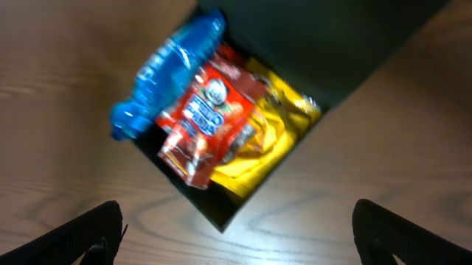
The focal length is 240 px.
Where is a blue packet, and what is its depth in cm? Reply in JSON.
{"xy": [169, 69], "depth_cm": 26.6}
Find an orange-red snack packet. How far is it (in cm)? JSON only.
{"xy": [207, 126], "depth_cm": 26.2}
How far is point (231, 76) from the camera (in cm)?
25.5
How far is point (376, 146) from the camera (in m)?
0.297
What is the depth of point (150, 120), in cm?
28.5
